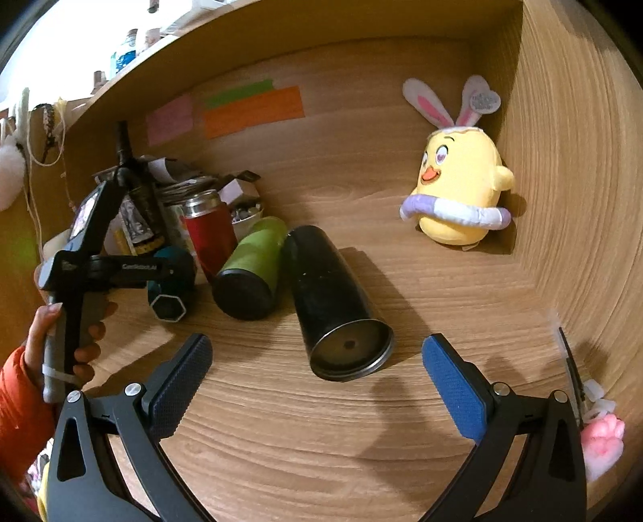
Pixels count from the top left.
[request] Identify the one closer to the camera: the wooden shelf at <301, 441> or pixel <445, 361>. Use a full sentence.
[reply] In the depth comparison of the wooden shelf at <301, 441> and pixel <445, 361>, the closer one is pixel <445, 361>.
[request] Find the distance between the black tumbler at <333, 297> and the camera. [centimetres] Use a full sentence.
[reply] The camera is separated from the black tumbler at <333, 297> by 17.7 centimetres.
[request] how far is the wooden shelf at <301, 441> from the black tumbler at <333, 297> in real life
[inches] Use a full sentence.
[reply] The wooden shelf at <301, 441> lies at a distance from the black tumbler at <333, 297> of about 4.2 inches.
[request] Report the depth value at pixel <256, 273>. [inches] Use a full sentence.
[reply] The range from the camera to pixel <256, 273> is 9.3 inches.
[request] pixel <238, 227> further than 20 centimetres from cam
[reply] Yes
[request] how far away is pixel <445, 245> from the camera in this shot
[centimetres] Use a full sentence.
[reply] The range from the camera to pixel <445, 245> is 34.0 centimetres.
